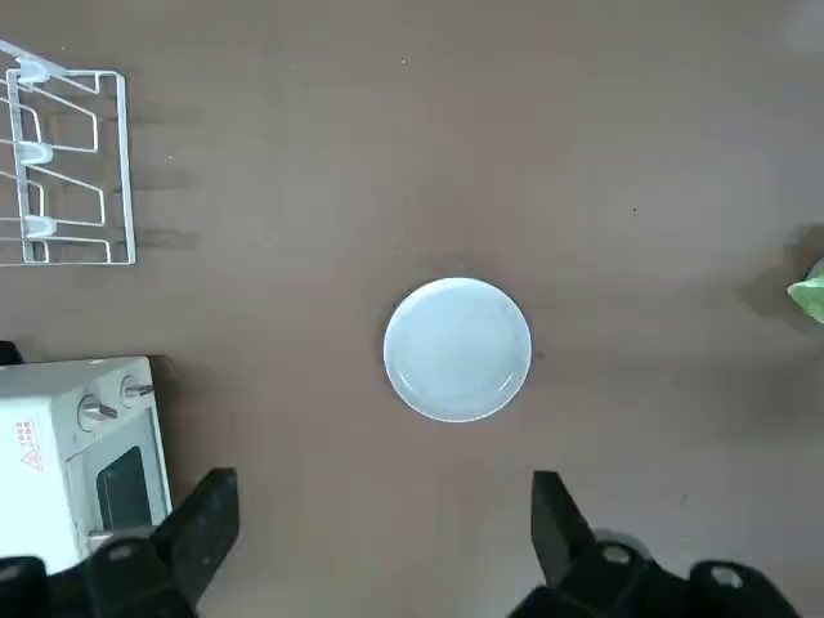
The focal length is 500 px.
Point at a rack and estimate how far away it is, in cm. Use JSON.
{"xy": [70, 187], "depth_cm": 62.1}
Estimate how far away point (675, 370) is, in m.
0.653
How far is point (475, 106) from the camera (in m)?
0.607
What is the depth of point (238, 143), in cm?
61.4
